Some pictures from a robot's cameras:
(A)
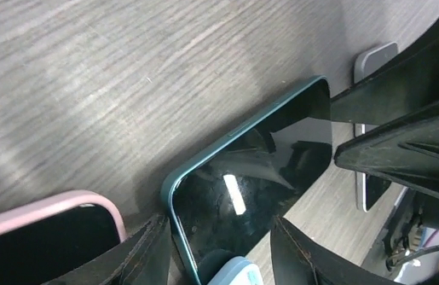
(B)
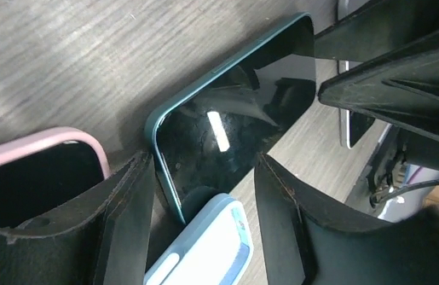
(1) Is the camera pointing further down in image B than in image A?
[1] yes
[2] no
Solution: 1
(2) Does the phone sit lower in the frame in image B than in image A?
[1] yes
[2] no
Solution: 2
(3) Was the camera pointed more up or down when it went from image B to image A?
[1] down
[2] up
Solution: 2
